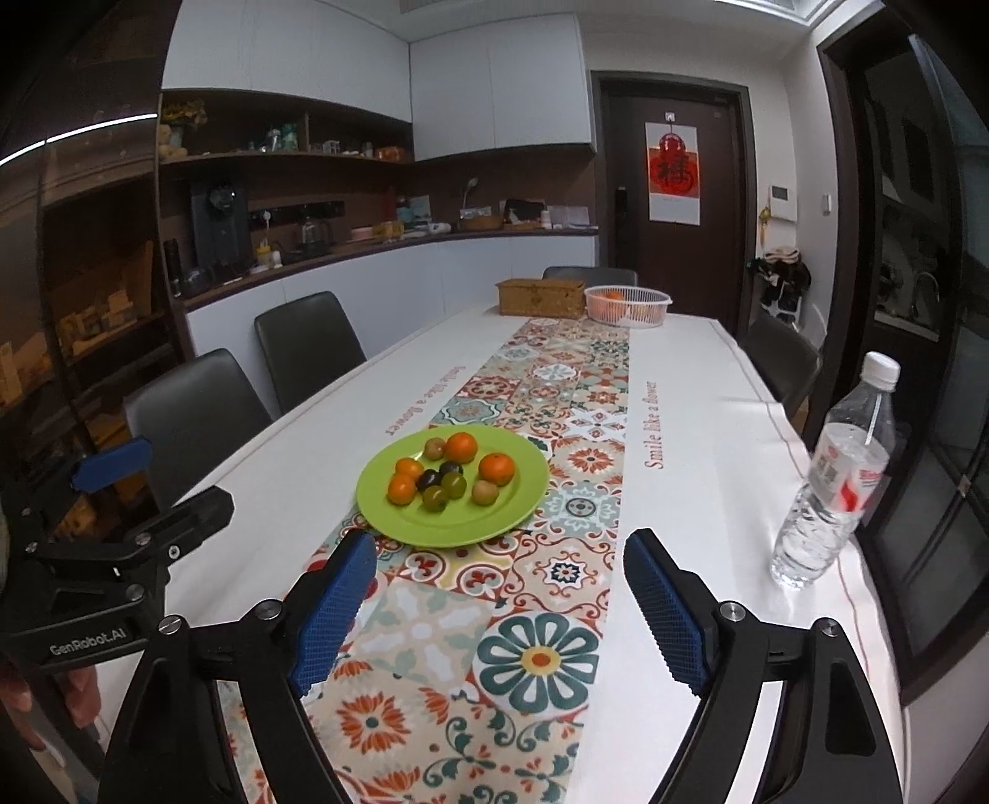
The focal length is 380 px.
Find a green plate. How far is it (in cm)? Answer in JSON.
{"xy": [465, 523], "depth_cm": 37.6}
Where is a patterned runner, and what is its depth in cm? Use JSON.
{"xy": [455, 693], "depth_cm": 22.6}
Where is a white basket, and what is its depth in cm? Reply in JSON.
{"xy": [640, 308], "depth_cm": 93.9}
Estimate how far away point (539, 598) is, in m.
0.300
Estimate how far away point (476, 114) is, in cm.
156.2
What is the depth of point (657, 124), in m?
1.649
